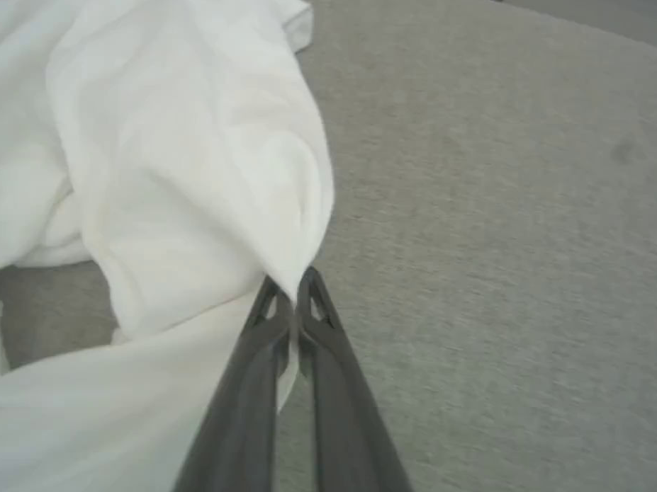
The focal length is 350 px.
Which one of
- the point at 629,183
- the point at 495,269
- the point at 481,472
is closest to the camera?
the point at 481,472

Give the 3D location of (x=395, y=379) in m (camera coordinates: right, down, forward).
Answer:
(0.024, 0.048, 0.130)

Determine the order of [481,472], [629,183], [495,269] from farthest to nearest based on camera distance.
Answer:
1. [629,183]
2. [495,269]
3. [481,472]

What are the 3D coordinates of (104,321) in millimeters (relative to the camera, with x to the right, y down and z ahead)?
(-84, 28, 121)

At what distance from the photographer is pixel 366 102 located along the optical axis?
17.0 centimetres

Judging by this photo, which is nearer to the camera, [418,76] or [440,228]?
[440,228]

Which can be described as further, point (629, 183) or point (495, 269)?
point (629, 183)

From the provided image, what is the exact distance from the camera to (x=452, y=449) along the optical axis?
126mm

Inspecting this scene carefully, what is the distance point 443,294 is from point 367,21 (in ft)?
0.491

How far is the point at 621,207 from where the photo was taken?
17.1 centimetres

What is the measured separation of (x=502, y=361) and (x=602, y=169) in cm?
10.8

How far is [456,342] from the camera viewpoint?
0.138 meters

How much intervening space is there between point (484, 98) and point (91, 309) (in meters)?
0.202

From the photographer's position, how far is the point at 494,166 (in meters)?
0.168

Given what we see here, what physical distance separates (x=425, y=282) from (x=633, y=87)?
0.172 m

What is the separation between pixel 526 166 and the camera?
171mm

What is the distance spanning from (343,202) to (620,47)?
0.200 m

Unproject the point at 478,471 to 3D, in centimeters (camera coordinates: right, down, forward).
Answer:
(5.1, 7.6, 12.5)

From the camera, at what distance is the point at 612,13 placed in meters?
0.742

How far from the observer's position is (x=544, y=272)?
6.03 inches

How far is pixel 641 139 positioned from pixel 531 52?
7.0 cm

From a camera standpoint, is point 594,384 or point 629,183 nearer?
point 594,384

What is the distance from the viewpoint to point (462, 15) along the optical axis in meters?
0.203
